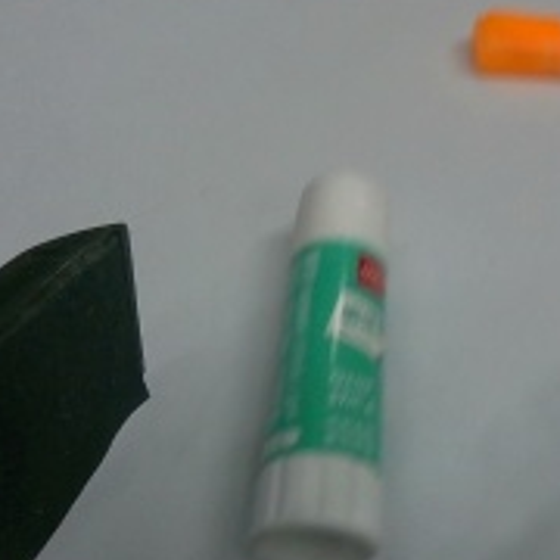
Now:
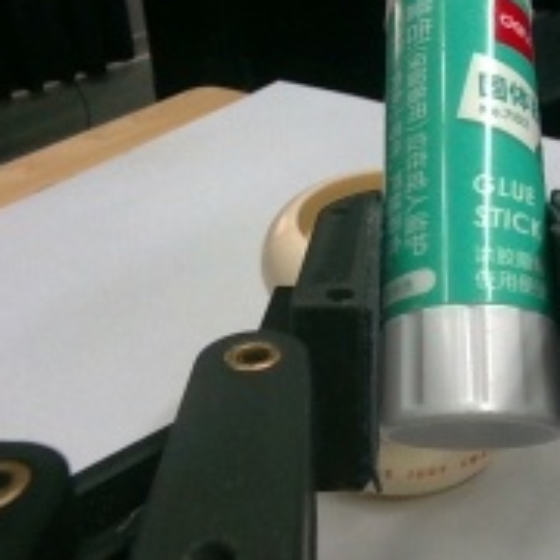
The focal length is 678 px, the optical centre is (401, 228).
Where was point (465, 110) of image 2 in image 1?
moved
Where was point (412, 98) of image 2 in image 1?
moved
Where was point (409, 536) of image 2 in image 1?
out of view
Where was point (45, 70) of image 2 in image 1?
out of view
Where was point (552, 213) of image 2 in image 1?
on the gripper
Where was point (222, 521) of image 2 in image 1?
on the gripper
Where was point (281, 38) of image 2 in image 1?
out of view
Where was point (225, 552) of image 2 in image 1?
on the gripper
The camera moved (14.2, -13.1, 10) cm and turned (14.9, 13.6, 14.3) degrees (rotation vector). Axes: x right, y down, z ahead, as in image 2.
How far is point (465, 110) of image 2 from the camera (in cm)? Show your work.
In image 1: it moved, so can't triangulate
Depth by eye ≈ 9.1 cm
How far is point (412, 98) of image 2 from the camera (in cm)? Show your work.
In image 1: it moved, so can't triangulate
Depth by eye ≈ 9.5 cm
